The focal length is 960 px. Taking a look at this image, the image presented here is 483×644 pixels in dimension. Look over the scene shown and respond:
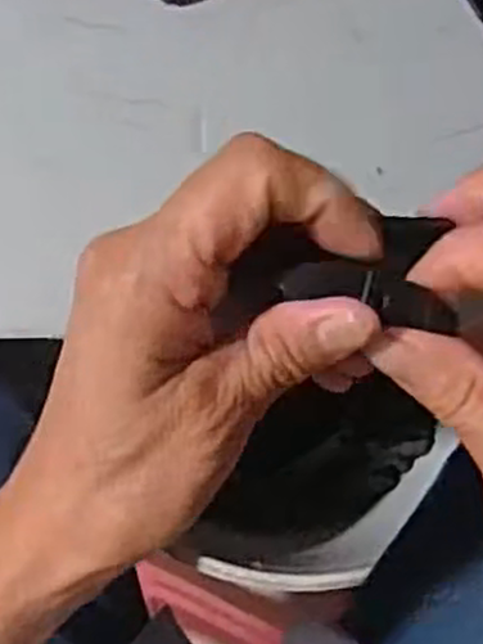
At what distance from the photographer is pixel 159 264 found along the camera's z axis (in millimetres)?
228

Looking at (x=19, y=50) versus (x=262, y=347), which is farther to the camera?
(x=19, y=50)

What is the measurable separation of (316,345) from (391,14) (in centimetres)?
15.2

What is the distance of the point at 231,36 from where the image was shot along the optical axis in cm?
33.7

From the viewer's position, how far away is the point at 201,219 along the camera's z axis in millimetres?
228

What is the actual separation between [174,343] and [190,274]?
18 mm

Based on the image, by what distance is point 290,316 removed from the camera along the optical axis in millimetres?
246

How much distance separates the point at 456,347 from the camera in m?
0.25

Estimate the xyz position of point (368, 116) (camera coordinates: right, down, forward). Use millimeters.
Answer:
(45, -72, 336)

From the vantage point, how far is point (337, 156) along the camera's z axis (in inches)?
13.19

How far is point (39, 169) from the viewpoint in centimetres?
33.1

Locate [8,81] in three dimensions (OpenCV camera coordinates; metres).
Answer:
(-0.079, -0.082, 0.330)

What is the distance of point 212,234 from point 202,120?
116mm

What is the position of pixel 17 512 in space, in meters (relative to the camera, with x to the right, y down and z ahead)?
(-0.059, 0.051, 0.257)

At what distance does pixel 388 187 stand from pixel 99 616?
263 mm

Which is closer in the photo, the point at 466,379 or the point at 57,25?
the point at 466,379

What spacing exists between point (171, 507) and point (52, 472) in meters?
0.03

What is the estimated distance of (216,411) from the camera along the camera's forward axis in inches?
9.42

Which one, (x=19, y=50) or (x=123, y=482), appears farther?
(x=19, y=50)

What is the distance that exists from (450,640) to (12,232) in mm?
267

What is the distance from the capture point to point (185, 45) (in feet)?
1.10
